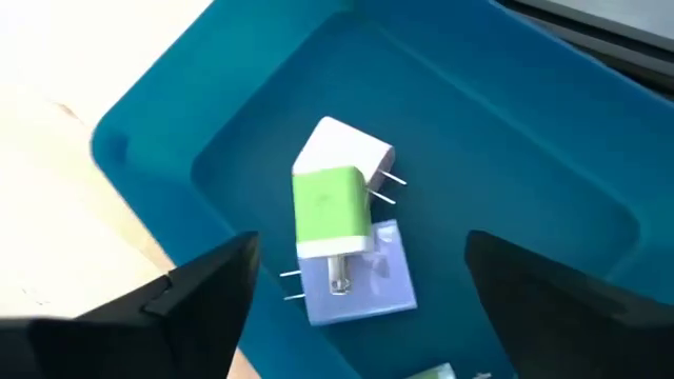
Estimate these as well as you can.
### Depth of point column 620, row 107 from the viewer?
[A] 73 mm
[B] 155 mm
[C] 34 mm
B

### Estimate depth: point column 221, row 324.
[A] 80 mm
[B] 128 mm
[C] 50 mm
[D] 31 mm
A

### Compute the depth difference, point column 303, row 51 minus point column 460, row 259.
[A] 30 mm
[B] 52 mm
B

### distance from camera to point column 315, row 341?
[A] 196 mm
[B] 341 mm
A

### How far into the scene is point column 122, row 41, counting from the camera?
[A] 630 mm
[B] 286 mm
B

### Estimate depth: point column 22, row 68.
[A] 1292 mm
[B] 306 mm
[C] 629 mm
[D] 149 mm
B

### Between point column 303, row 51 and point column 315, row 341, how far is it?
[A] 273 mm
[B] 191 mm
B

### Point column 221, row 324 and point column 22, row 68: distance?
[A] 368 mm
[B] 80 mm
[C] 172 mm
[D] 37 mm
A

